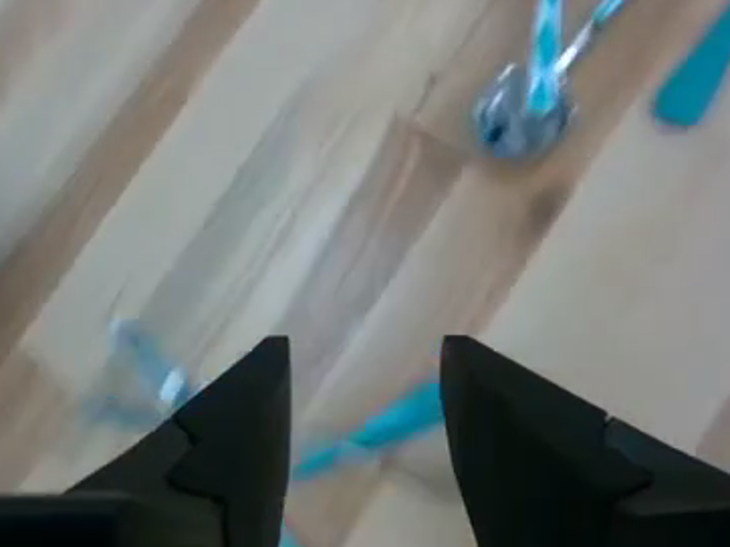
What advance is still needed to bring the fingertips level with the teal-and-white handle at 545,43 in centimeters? 19.2 cm.
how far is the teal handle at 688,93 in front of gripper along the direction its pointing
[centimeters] 17.9 cm.
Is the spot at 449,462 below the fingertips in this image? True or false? True.
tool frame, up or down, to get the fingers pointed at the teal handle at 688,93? Up.
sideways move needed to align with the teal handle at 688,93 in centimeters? Right 14.7 cm.
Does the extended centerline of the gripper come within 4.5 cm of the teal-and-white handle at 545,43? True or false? False.
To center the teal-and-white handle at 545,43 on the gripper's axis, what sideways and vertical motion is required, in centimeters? Right 9.0 cm, up 4.5 cm.
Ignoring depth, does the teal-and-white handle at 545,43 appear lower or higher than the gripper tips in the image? Higher.
